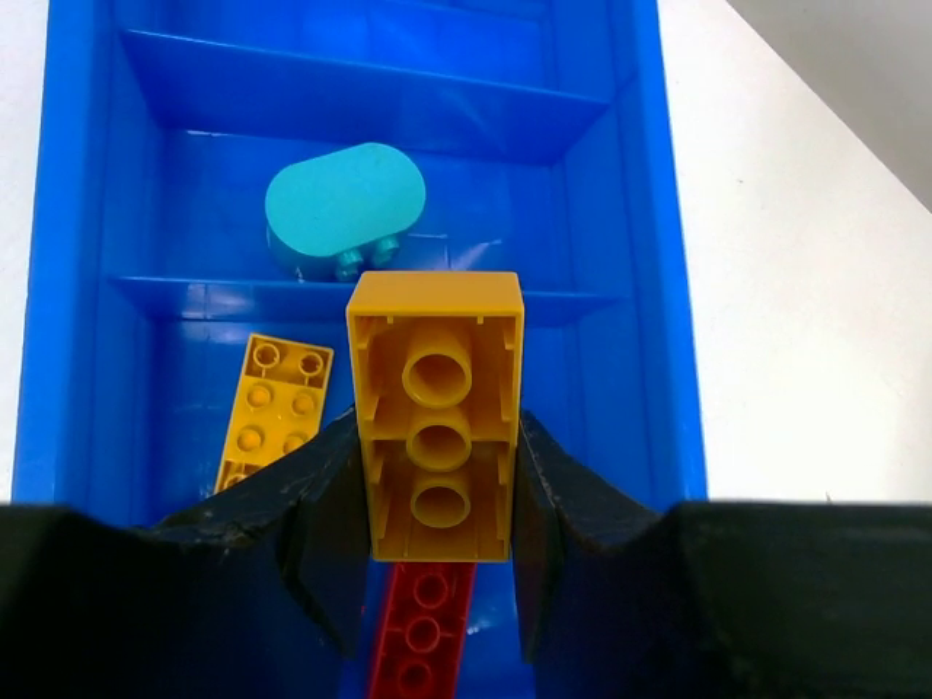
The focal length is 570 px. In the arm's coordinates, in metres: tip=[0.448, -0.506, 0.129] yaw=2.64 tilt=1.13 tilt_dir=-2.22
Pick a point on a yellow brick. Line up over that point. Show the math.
Yellow brick: pixel (434, 408)
Going straight down, the gripper lands at: (442, 418)
Offset right in the picture ≈ -0.011 m
Offset up in the picture ≈ -0.003 m
Picture right, in the arm's axes = (cos(yaw), sin(yaw)) = (cos(2.64), sin(2.64)) = (-0.877, 0.481)
Picture up, in the arm's axes = (-sin(yaw), cos(yaw)) = (-0.481, -0.877)
Move = offset right × picture right + offset up × picture up = -0.011 × (-0.877, 0.481) + (-0.003) × (-0.481, -0.877) = (0.011, -0.003) m
Target = tip + move = (0.448, -0.506) + (0.011, -0.003) = (0.459, -0.509) m
Distance to move = √(0.011² + (-0.003)²) = 0.011 m
Lined up before moving (within 0.02 m)? 0.011 < 0.02, so yes
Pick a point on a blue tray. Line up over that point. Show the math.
Blue tray: pixel (73, 219)
Going straight down, the gripper lands at: (442, 418)
Offset right in the picture ≈ -0.096 m
Offset up in the picture ≈ 0.049 m
Picture right, in the arm's axes = (cos(yaw), sin(yaw)) = (cos(2.64), sin(2.64)) = (-0.877, 0.481)
Picture up, in the arm's axes = (-sin(yaw), cos(yaw)) = (-0.481, -0.877)
Move = offset right × picture right + offset up × picture up = -0.096 × (-0.877, 0.481) + 0.049 × (-0.481, -0.877) = (0.061, -0.089) m
Target = tip + move = (0.448, -0.506) + (0.061, -0.089) = (0.509, -0.595) m
Distance to move = √(0.061² + (-0.089)²) = 0.108 m
Lined up before moving (within 0.02 m)? 0.108 ≥ 0.02, so no
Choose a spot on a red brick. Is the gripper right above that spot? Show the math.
Red brick: pixel (423, 635)
Going straight down, the gripper lands at: (442, 418)
Offset right in the picture ≈ 0.016 m (measured in the arm's xy plane; from this camera angle, the point appears left of the landing spot)
Offset up in the picture ≈ -0.072 m
Picture right, in the arm's axes = (cos(yaw), sin(yaw)) = (cos(2.64), sin(2.64)) = (-0.877, 0.481)
Picture up, in the arm's axes = (-sin(yaw), cos(yaw)) = (-0.481, -0.877)
Move = offset right × picture right + offset up × picture up = 0.016 × (-0.877, 0.481) + (-0.072) × (-0.481, -0.877) = (0.021, 0.071) m
Target = tip + move = (0.448, -0.506) + (0.021, 0.071) = (0.469, -0.435) m
Distance to move = √(0.021² + 0.071²) = 0.074 m
Lined up (within 0.02 m)? 0.074 ≥ 0.02, so no
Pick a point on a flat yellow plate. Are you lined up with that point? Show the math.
Flat yellow plate: pixel (274, 409)
Going straight down, the gripper lands at: (442, 418)
Offset right in the picture ≈ -0.043 m
Offset up in the picture ≈ 0.010 m
Picture right, in the arm's axes = (cos(yaw), sin(yaw)) = (cos(2.64), sin(2.64)) = (-0.877, 0.481)
Picture up, in the arm's axes = (-sin(yaw), cos(yaw)) = (-0.481, -0.877)
Move = offset right × picture right + offset up × picture up = -0.043 × (-0.877, 0.481) + 0.010 × (-0.481, -0.877) = (0.033, -0.029) m
Target = tip + move = (0.448, -0.506) + (0.033, -0.029) = (0.481, -0.535) m
Distance to move = √(0.033² + (-0.029)²) = 0.044 m
Lined up (within 0.02 m)? 0.044 ≥ 0.02, so no
